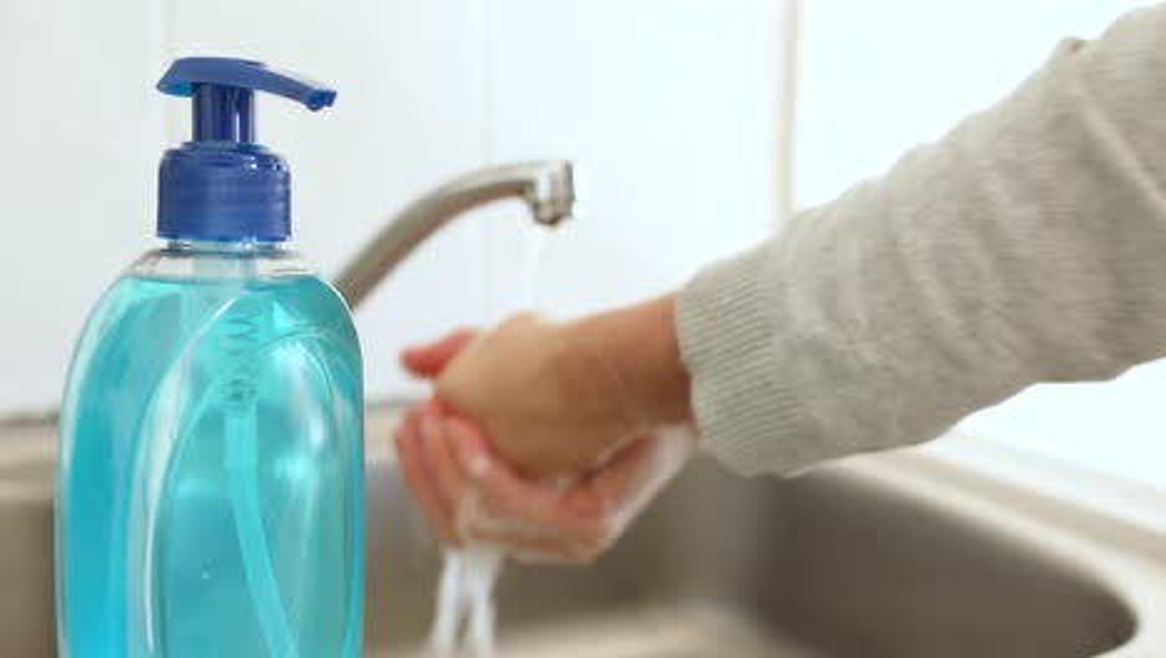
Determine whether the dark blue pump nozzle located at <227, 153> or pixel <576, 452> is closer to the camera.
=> the dark blue pump nozzle located at <227, 153>
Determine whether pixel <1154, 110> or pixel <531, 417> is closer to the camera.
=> pixel <1154, 110>
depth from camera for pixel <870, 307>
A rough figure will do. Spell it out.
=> six hundred twenty-seven millimetres
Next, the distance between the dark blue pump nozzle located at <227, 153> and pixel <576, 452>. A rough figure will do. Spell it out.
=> two hundred thirty-six millimetres
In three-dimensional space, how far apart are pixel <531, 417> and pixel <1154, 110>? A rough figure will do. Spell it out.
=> two hundred forty-four millimetres
